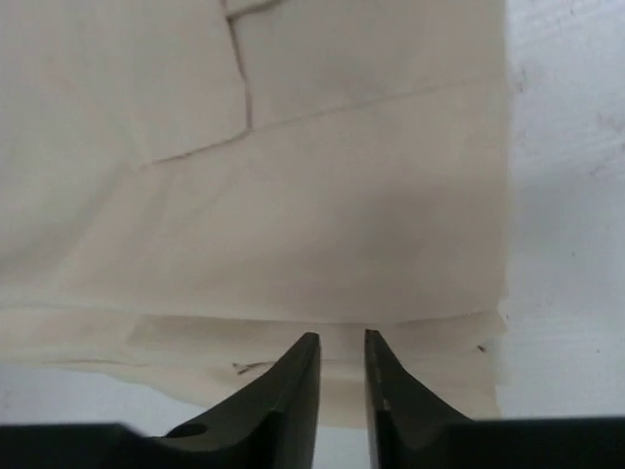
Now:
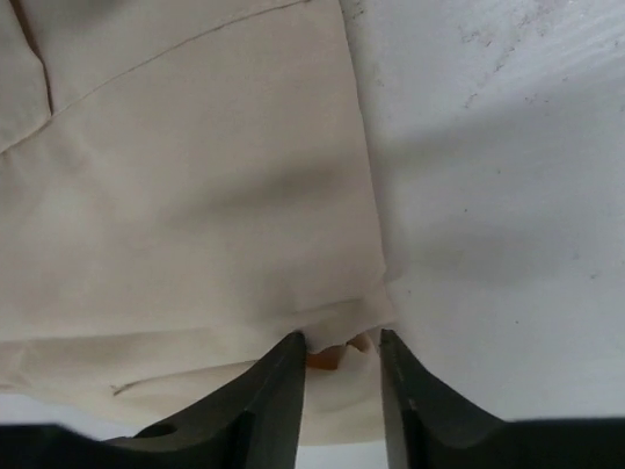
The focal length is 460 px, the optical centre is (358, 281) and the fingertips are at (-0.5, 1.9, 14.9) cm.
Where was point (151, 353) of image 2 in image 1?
[276, 339]
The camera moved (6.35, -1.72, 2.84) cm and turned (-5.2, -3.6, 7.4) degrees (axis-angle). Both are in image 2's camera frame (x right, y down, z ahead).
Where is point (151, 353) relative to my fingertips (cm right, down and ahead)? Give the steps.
Match in image 1: (276, 339)
Lens distortion: small
With the camera's turn undone = (276, 339) rotated by (5.2, 3.6, -7.4) degrees = (311, 305)
Parallax in x = 311 - 151 = 160 px
Pixels from centre = 311 - 358 = -47 px
Depth = (focal length · move right - pixels from centre · move ahead) / parallax = (460 · 6.35 - (-47) · 2.84) / 160 = (2921 - (-133.48)) / 160 = 3054.48 / 160 = 19.1 cm
Right of the camera = (x - centre x) · depth / focal length = (151 - 358) · 19.1 / 460 = -8.6 cm
Down from the camera = (y - centre y) · depth / focal length = (353 - 281) · 19.1 / 460 = 3.0 cm
Offset = (right, down, depth) - fingertips = (-8.6, 3.0, 19.1) - (-0.5, 1.9, 14.9) = (-8.1, 1.1, 4.2) cm
Would the fingertips close on that exact spot? no
